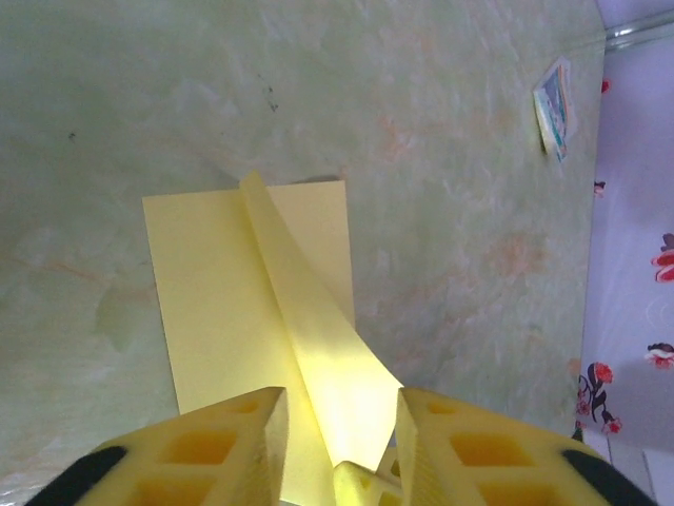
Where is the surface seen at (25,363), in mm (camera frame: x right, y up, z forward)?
(-88, -31, 115)

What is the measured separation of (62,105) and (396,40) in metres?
0.184

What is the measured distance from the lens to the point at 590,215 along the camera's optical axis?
0.617 m

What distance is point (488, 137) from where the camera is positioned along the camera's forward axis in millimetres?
335

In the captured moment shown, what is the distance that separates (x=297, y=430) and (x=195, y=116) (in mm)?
143

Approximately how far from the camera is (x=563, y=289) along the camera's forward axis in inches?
20.70

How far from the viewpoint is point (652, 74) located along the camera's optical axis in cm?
64.2

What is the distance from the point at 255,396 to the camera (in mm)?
84

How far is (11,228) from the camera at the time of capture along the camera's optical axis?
0.367ft

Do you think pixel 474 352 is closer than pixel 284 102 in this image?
No

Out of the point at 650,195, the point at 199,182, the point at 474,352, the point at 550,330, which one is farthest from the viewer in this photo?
the point at 650,195

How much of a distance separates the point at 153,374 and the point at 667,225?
72.2 cm

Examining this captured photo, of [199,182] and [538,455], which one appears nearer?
[538,455]

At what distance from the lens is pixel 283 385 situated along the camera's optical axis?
0.608 feet

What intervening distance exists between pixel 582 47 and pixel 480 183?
37.5 centimetres

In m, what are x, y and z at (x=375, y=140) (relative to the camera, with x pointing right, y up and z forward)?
(0.021, 0.062, 0.228)

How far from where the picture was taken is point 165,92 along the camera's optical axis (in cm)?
14.2

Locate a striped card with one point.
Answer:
[553, 106]
